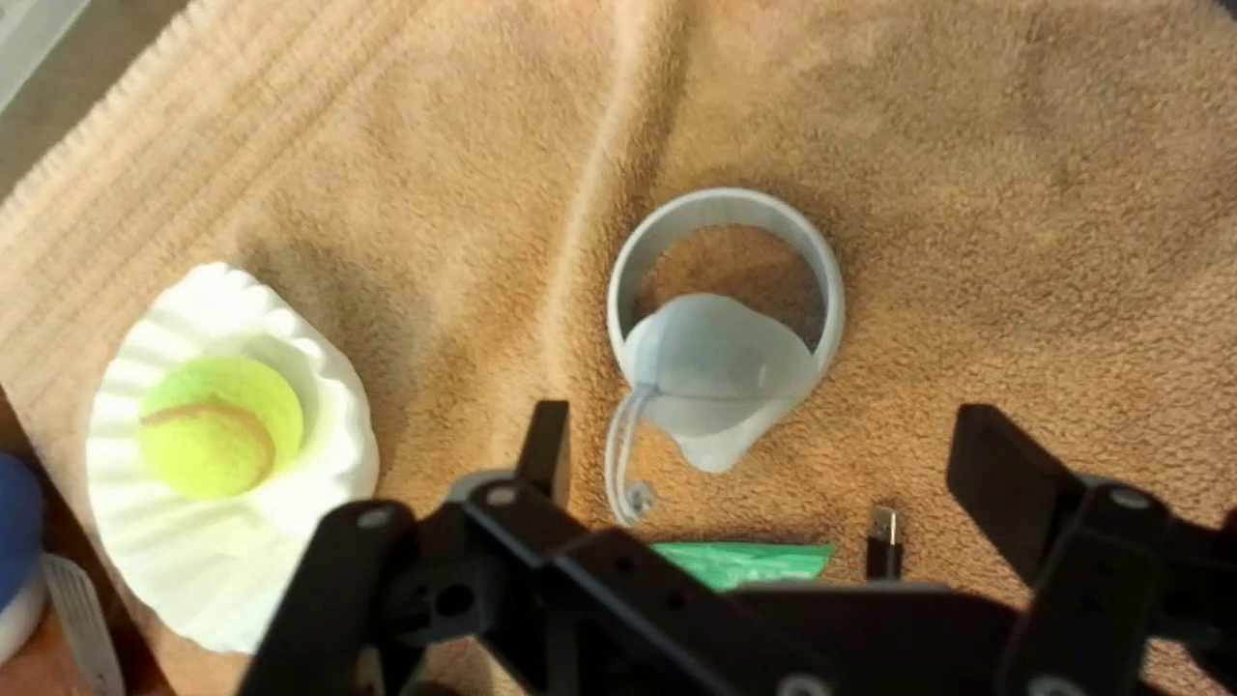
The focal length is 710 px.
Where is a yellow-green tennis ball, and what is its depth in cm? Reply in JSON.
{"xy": [220, 433], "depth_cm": 29.0}
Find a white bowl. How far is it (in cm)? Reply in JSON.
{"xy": [204, 554], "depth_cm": 32.2}
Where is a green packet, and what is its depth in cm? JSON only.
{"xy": [723, 564], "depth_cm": 27.4}
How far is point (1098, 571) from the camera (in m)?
0.090
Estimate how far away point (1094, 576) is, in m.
0.089
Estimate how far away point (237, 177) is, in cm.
35.5
